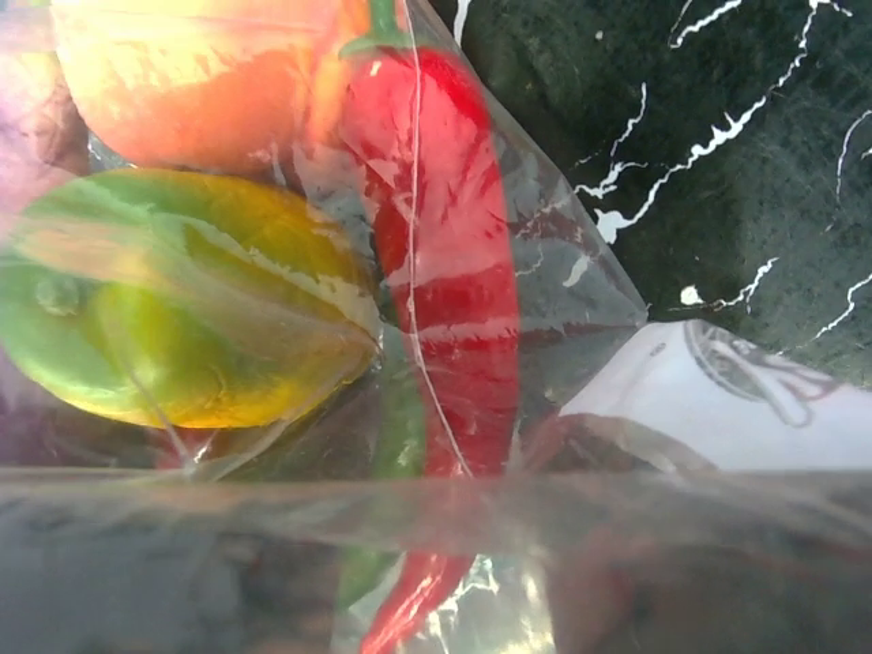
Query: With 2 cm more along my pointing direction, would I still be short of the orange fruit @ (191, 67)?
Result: Yes
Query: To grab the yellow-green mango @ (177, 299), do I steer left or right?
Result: Left
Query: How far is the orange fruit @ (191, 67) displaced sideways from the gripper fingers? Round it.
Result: 5 cm left
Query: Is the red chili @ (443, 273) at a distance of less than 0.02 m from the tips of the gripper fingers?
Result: No
